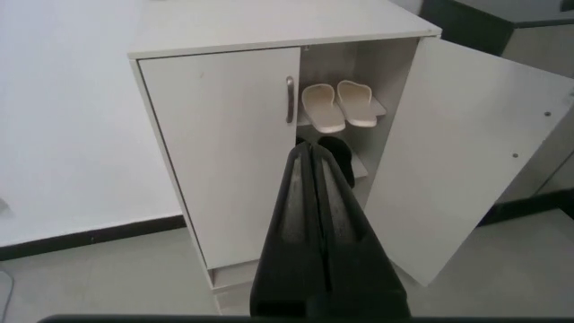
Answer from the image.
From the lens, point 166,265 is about 0.857 meters away.
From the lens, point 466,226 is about 0.531 meters away.
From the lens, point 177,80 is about 0.379 meters away.
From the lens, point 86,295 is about 0.788 meters away.
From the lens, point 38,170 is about 0.692 meters away.
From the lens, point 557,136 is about 0.763 meters away.
